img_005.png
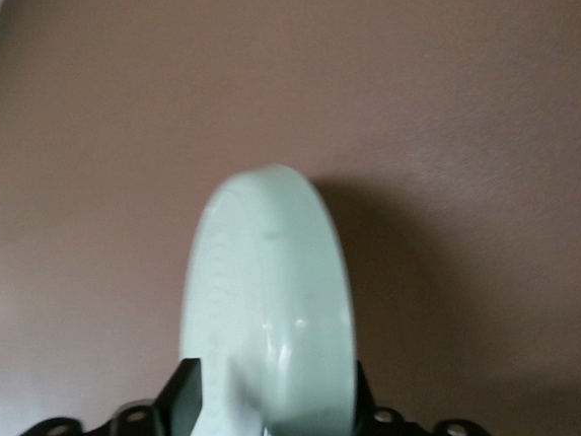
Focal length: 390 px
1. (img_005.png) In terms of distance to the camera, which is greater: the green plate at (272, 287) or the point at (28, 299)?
point at (28, 299)
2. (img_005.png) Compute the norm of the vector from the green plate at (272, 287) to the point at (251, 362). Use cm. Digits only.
3.6
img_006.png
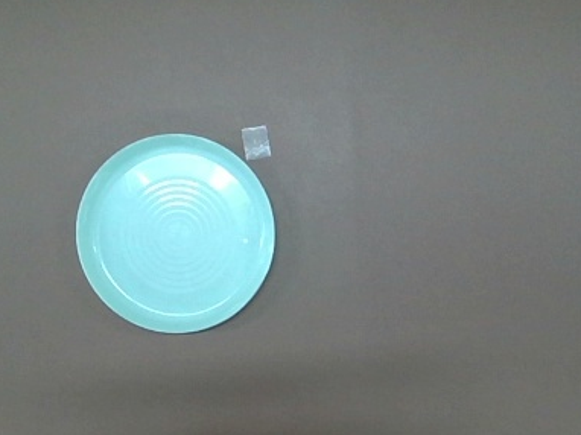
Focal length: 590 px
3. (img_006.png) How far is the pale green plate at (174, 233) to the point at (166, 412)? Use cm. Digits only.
17.4
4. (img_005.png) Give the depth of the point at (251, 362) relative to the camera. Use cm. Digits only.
14.3
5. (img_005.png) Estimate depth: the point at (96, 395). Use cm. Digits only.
36.8
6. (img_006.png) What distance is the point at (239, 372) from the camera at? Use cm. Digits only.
55.4
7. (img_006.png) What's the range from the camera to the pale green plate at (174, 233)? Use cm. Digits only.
55.2
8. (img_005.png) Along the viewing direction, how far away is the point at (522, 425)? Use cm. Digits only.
15.8
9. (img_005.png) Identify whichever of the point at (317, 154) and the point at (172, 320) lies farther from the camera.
point at (172, 320)
